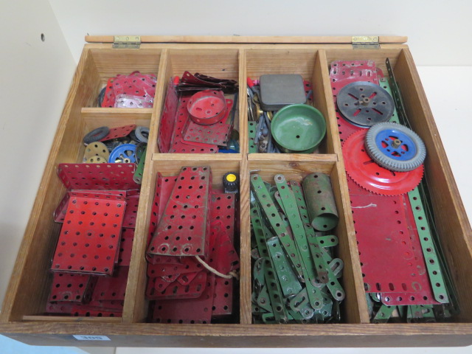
Prompt: How much jaw opening does the green shallow dish require?
Response: Maybe 67 mm.

Prompt: Which one's further back, the red perforated metal plate at pixel (185, 216) or the hinged wooden lid?
Response: The farther one is the hinged wooden lid.

Prompt: Estimate the distance that separates the green shallow dish at pixel (298, 128) and the red perforated metal plate at pixel (185, 216).
Response: 182 mm or so.

Prompt: Could you estimate how far the green shallow dish is from the camera?
Response: That's 546 mm.

Prompt: Please tell me how long the hinged wooden lid is.
Response: close to 408 mm

